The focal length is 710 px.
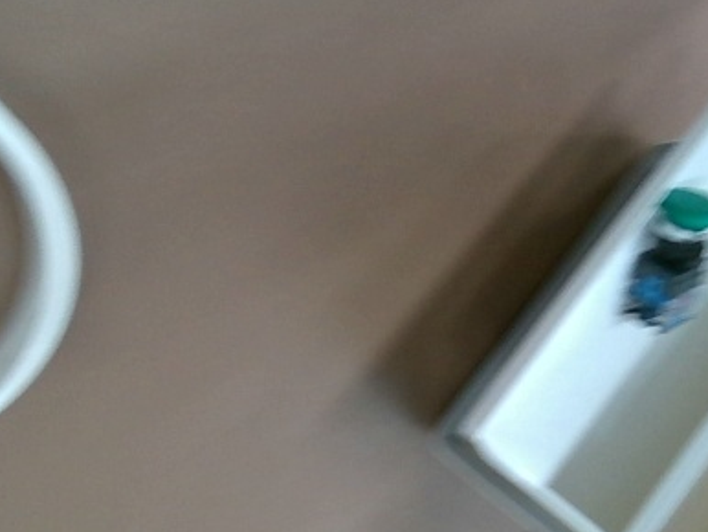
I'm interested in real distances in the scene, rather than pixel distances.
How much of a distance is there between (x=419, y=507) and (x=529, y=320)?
16.9 cm

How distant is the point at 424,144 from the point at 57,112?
18.9 centimetres

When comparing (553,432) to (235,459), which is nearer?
(235,459)

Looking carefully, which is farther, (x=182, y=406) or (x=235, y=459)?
(x=235, y=459)

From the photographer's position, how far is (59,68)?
26.8 cm

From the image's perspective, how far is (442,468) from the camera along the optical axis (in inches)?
21.01

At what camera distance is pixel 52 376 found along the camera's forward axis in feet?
1.029

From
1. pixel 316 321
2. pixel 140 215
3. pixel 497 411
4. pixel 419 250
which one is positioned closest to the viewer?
pixel 140 215

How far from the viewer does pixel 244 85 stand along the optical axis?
0.314 meters

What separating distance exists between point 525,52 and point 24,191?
27.4cm

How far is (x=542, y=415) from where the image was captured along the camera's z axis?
1.733ft

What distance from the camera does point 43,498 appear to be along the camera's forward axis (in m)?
0.335

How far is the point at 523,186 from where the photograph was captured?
17.84 inches

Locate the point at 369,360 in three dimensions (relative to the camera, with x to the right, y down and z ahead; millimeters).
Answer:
(10, 58, 433)

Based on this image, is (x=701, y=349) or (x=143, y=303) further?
(x=701, y=349)

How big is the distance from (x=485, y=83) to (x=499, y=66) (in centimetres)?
1.3

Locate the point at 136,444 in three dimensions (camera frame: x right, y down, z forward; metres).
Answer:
(-0.110, 0.091, 0.355)

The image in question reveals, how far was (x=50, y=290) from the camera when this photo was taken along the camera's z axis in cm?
28.4

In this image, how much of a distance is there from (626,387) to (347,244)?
275mm

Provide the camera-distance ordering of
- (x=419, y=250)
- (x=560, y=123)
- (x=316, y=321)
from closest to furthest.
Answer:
1. (x=316, y=321)
2. (x=419, y=250)
3. (x=560, y=123)

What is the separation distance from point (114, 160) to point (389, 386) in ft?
0.772

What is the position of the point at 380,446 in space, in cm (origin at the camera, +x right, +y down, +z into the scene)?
(1.8, 12.3, 47.6)

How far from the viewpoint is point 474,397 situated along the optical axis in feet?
1.625
